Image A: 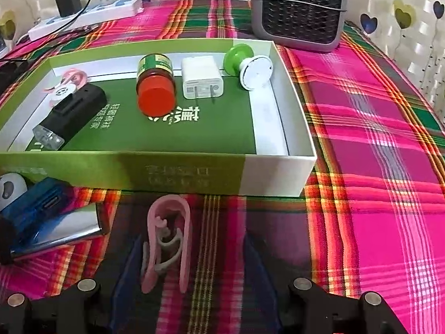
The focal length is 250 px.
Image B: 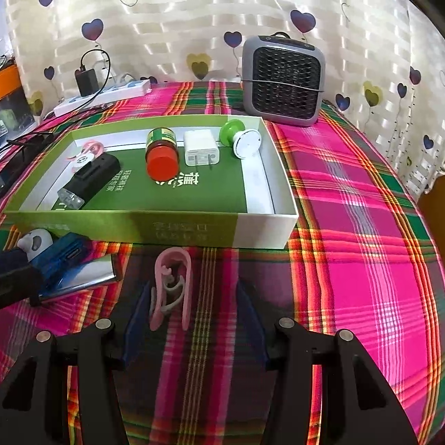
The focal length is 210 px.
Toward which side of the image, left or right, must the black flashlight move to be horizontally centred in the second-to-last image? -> right
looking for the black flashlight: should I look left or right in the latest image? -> left
